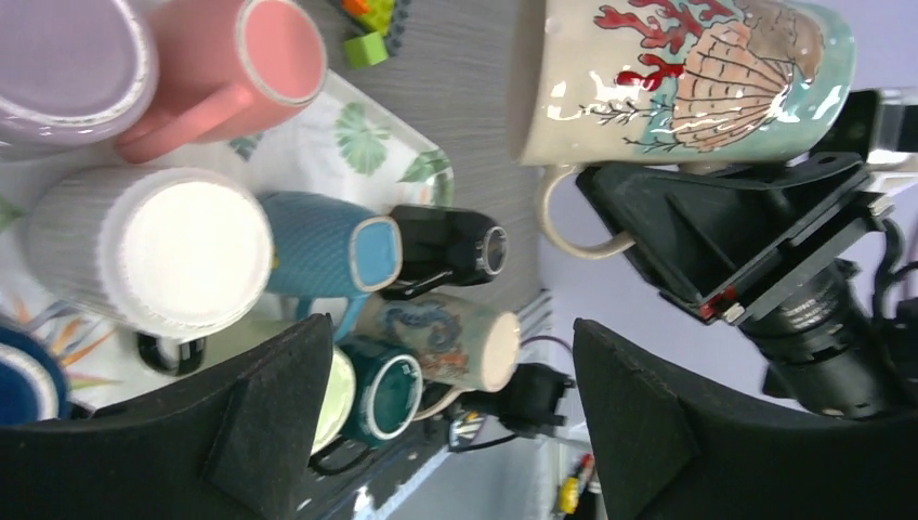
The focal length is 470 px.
Q: If the handle at x=144, y=146 and the mug at x=660, y=81 swapped places, which one would move rightward in the picture, the handle at x=144, y=146 or the mug at x=660, y=81?
[a] the mug
[b] the handle
A: b
Q: If you numbered the mug at x=660, y=81 and the handle at x=144, y=146 from left to right, which would get number 1: the handle at x=144, y=146 or the mug at x=660, y=81?
[a] the handle
[b] the mug
A: a
